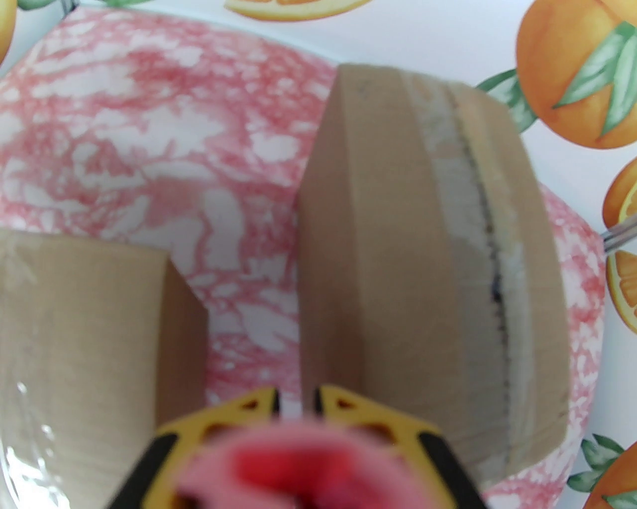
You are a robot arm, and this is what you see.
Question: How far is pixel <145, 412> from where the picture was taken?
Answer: 9.3 centimeters

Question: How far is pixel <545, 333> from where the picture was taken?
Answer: 12.6 centimeters

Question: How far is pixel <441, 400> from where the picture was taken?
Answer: 11.0 centimeters

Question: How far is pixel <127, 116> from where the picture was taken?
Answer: 31.9 centimeters

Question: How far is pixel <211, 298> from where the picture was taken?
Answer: 27.2 centimeters

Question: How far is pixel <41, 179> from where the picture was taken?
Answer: 27.4 centimeters

